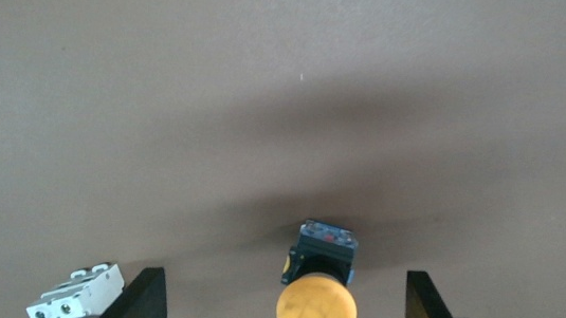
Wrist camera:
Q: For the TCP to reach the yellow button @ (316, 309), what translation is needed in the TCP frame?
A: right by 1.1 centimetres; down by 2.9 centimetres; forward by 2.9 centimetres
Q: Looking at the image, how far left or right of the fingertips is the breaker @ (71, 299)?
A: left by 13.7 centimetres
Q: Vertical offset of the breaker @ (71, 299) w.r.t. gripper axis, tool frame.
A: down by 5.0 centimetres
